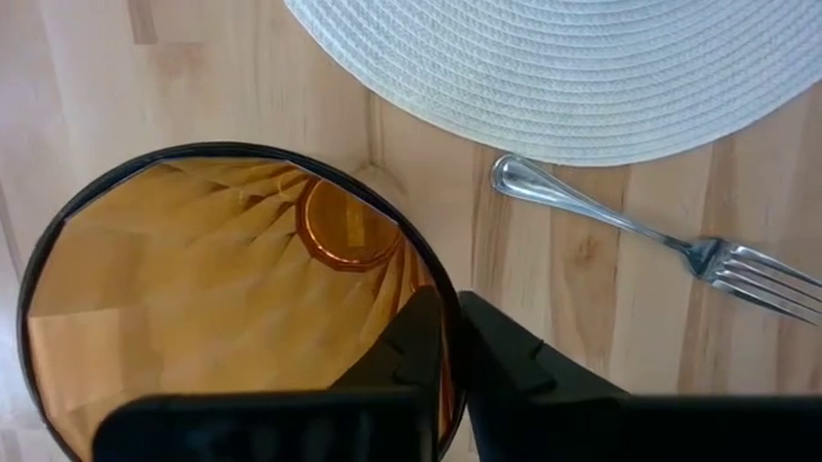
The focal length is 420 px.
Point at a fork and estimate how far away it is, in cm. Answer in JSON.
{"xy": [746, 273], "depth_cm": 24.2}
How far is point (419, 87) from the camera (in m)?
0.221
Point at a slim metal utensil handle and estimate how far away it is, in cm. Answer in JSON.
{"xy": [520, 180], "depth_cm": 23.2}
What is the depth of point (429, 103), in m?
0.223
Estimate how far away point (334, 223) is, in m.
0.229
